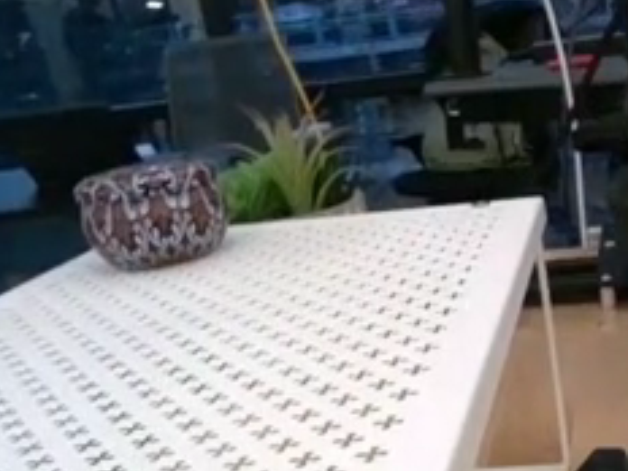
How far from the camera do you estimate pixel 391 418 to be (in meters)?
0.207

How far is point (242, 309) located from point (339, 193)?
378mm

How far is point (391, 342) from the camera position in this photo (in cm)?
26.1

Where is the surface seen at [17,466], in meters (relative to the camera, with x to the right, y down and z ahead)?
(-0.070, 0.057, 0.231)

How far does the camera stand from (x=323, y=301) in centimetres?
31.9

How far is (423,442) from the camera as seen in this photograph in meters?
0.189

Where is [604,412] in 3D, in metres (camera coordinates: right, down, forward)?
(0.186, 0.114, 0.539)

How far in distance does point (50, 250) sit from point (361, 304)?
2.865 m

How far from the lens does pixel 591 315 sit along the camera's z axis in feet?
2.340

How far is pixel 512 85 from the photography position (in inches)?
51.48

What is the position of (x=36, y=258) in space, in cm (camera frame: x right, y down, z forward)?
(-84.3, 8.5, 307.8)

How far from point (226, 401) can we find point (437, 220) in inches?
7.71

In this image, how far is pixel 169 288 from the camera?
1.246 ft

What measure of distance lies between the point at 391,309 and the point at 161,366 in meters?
0.073

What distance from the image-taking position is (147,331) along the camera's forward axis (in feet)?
1.059

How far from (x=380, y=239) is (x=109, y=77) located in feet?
10.909

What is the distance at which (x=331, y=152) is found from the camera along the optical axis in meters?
0.708

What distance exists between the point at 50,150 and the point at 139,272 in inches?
97.42
